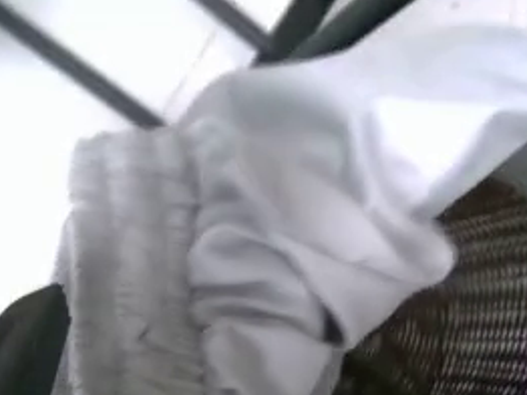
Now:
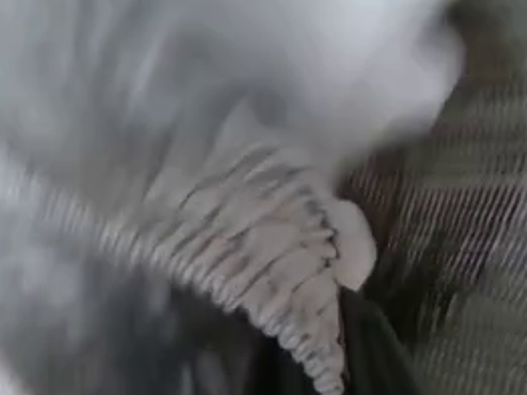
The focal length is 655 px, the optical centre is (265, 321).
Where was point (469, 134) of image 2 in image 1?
[502, 295]
